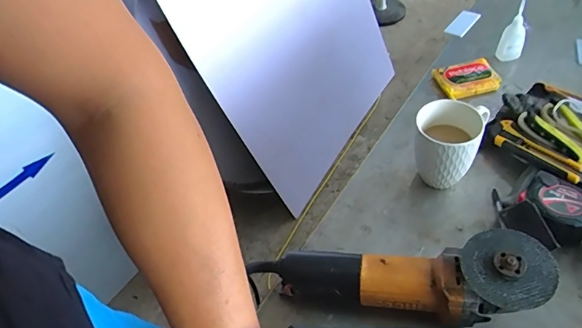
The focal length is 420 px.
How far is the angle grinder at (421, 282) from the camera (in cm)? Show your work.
Endpoints: (255, 301), (558, 267)
Actual span ≈ 33.5 cm
Span in pixels = sqrt((558 - 255)^2 + (301 - 267)^2) = 305 px
Distance = focal length * actual span / span in pixels = 420 * 33.5 / 305 = 46.1 cm
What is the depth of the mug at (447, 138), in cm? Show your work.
Endpoints: (445, 99), (445, 189)
Actual span ≈ 12.3 cm
Span in pixels = 189 - 99 = 90 px
Distance = focal length * actual span / span in pixels = 420 * 12.3 / 90 = 57.4 cm
